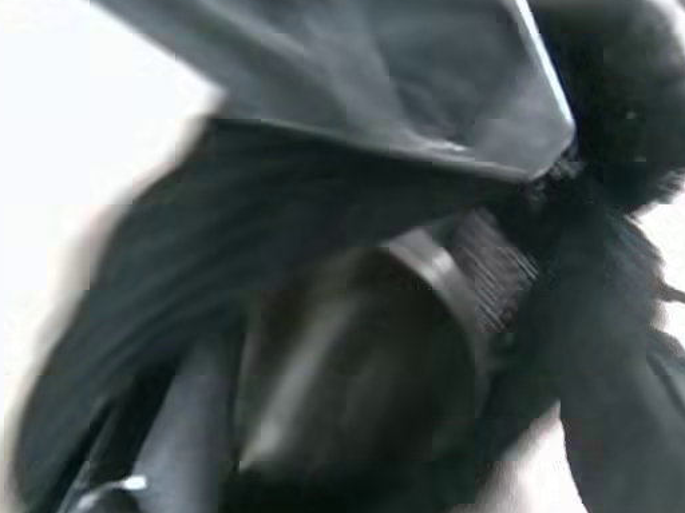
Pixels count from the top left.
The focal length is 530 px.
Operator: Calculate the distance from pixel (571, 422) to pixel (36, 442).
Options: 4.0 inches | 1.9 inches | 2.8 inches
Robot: 2.8 inches
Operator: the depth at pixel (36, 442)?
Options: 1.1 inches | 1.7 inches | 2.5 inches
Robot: 2.5 inches
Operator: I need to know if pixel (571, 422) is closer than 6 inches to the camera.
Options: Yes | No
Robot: Yes
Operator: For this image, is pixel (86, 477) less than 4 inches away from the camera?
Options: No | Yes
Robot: Yes
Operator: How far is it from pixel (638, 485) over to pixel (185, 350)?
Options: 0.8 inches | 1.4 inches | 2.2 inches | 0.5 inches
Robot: 2.2 inches
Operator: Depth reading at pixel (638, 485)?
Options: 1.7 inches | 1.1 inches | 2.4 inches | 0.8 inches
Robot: 2.4 inches
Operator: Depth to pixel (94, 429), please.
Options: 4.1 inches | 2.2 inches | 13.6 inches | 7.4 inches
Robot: 2.2 inches
